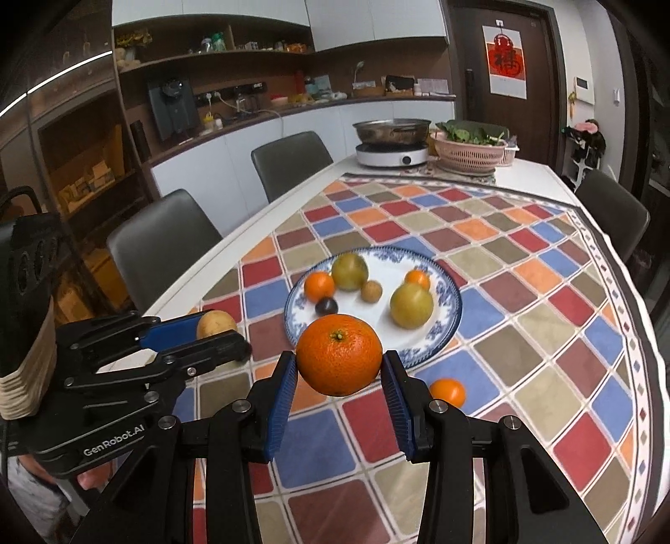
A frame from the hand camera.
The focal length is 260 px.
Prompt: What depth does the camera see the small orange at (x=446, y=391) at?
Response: The depth is 7.7in.

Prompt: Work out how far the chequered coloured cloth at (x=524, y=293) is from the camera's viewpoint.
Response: Close to 11.4in.

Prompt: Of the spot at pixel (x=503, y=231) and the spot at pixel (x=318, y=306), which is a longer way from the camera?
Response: That's the spot at pixel (x=503, y=231).

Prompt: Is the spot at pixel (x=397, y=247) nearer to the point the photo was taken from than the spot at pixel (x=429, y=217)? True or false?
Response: True

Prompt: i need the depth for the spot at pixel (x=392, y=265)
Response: The spot at pixel (x=392, y=265) sits about 14.4in away.

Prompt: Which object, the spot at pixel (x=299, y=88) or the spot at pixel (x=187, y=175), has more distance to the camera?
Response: The spot at pixel (x=299, y=88) is farther.

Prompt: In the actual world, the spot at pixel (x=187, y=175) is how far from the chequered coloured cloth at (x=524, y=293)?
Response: Close to 44.7in.

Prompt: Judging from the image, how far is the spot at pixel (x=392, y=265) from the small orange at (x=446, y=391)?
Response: That's roughly 8.3in.

